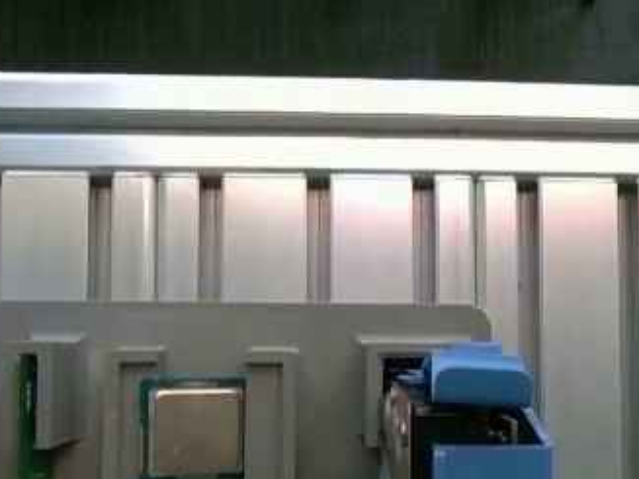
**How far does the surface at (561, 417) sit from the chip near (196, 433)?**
Close to 133 millimeters.

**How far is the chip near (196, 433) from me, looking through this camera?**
It's roughly 264 millimeters from the lens.

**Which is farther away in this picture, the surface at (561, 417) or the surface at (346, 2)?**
I'd go with the surface at (346, 2).

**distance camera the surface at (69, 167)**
Around 296 millimeters.

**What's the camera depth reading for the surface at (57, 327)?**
About 280 millimeters.

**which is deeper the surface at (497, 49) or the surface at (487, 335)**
It would be the surface at (497, 49).

